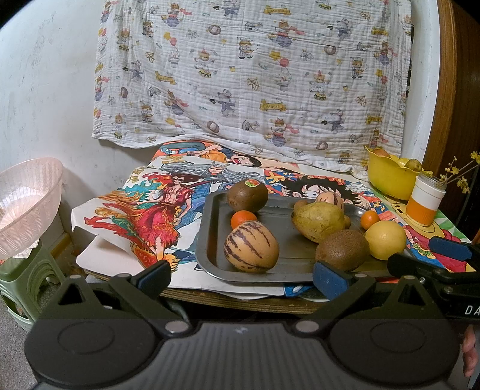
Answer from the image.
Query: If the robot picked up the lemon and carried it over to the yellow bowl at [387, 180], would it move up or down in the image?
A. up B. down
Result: A
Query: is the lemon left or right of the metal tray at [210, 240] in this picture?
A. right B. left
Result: A
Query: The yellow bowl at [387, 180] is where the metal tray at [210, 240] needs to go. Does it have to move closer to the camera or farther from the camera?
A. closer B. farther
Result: B
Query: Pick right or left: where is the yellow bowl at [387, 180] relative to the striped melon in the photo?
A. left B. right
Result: B
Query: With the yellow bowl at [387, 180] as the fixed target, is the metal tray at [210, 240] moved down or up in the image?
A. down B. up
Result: B
